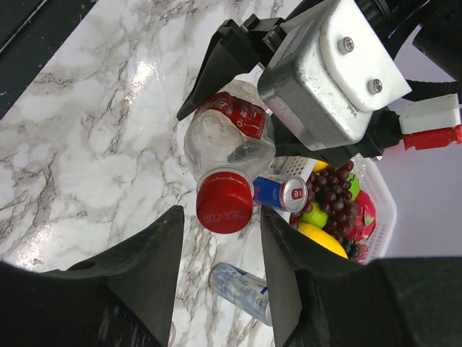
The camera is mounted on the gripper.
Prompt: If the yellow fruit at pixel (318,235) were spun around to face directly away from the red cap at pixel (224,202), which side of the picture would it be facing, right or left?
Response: Right

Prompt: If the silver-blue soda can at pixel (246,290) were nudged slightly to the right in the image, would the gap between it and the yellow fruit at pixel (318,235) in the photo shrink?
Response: Yes

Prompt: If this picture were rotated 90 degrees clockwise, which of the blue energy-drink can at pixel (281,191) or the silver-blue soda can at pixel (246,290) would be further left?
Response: The silver-blue soda can

